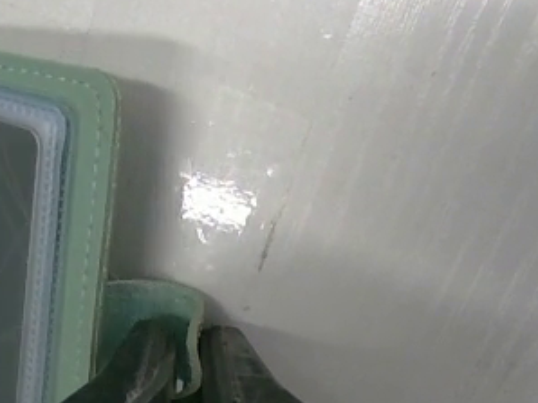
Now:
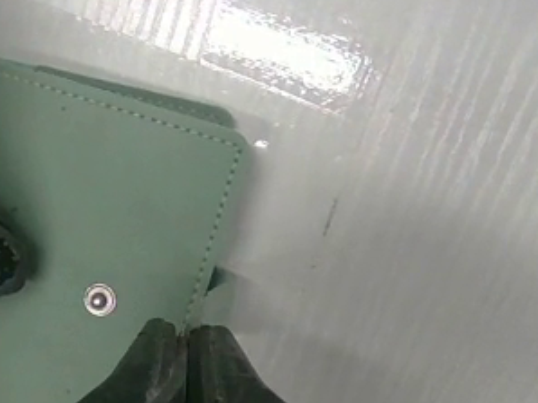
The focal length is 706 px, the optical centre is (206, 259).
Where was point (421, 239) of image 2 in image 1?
[398, 275]
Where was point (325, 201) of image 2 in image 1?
[264, 221]
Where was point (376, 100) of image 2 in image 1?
[330, 80]
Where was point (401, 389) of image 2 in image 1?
out of view
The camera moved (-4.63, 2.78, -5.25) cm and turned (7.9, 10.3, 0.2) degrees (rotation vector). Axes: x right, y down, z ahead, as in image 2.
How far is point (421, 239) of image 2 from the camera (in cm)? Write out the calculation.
Same point in image 1: (398, 275)
Lens distortion: small
Corrected for the turn = (398, 275) rotated by (-7.9, -10.3, -0.2) degrees = (268, 371)
Parallax in x = 268 - 421 = -153 px
Pixels from centre = 268 - 206 = 62 px
Depth = (focal length * move right - pixels from centre * move ahead) / parallax = (706 * (-4.63) - 62 * (-5.25)) / (-153) = (-3268.78 - (-325.5)) / (-153) = -2943.28 / (-153) = 19.2 cm
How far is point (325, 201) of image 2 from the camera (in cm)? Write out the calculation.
Same point in image 1: (264, 221)
Lens distortion: small
Corrected for the turn = (264, 221) rotated by (-7.9, -10.3, -0.2) degrees = (137, 319)
Parallax in x = 137 - 325 = -188 px
Pixels from centre = 137 - 206 = -69 px
Depth = (focal length * move right - pixels from centre * move ahead) / parallax = (706 * (-4.63) - (-69) * (-5.25)) / (-188) = (-3268.78 - 362.25) / (-188) = -3631.03 / (-188) = 19.3 cm
